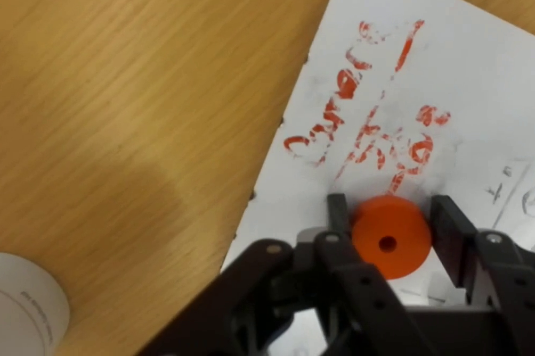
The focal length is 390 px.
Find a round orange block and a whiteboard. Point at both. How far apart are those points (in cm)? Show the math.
Round orange block: at (389, 232), depth ≈ 16.5 cm
Whiteboard: at (442, 106), depth ≈ 16.4 cm
Offset in the image plane ≈ 5.7 cm
Depth offset = 16.5 − 16.4 = 0.1 cm
Distance = √(offset in the image plane² + depth offset²) = √(5.7² + 0.1²) = 5.7 cm
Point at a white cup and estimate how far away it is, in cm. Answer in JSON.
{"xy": [22, 304], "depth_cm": 17.0}
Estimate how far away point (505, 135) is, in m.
0.169
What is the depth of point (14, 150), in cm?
16.8
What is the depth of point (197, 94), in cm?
16.2
